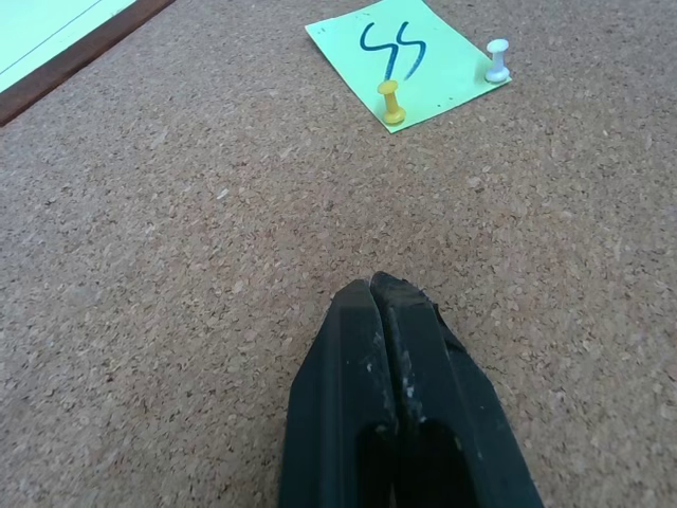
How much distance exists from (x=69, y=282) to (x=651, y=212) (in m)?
0.164

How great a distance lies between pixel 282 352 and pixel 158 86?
134mm

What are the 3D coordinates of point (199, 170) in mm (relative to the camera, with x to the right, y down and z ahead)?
(-46, -29, 139)

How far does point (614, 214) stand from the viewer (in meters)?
0.113

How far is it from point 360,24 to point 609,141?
0.376 feet

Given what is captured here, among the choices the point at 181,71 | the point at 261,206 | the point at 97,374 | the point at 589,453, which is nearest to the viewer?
the point at 589,453

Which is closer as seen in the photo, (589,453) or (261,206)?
(589,453)

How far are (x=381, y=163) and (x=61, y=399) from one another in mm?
108

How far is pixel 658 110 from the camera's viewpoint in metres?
0.134

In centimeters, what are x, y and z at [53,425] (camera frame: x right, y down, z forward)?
(-6.6, 3.9, 9.5)

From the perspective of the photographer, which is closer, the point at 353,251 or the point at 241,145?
the point at 353,251

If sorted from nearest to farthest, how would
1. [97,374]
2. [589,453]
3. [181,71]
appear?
[589,453] < [97,374] < [181,71]

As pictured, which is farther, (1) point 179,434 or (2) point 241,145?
(2) point 241,145

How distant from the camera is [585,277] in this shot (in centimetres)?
10.3

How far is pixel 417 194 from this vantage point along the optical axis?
124 mm

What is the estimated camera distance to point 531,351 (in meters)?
0.094

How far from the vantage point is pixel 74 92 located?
17.6 cm

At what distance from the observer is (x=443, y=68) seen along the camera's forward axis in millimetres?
159

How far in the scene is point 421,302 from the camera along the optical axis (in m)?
0.083

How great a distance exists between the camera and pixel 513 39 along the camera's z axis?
167 mm

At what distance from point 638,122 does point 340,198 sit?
0.100m

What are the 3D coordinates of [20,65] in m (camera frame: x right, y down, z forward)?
(-0.170, -0.103, 0.221)

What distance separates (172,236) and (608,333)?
4.62 inches
